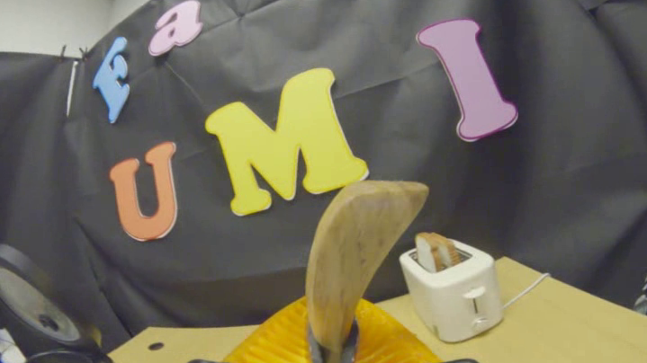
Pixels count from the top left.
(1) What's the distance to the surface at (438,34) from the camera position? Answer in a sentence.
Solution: The camera sees the surface at (438,34) at a depth of 57.3 cm.
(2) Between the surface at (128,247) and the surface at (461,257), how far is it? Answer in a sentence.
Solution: Between the surface at (461,257) and the surface at (128,247), the distance is 97.1 cm.
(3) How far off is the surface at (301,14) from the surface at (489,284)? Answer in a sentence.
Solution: The estimated distance from the surface at (301,14) to the surface at (489,284) is 80.1 cm.
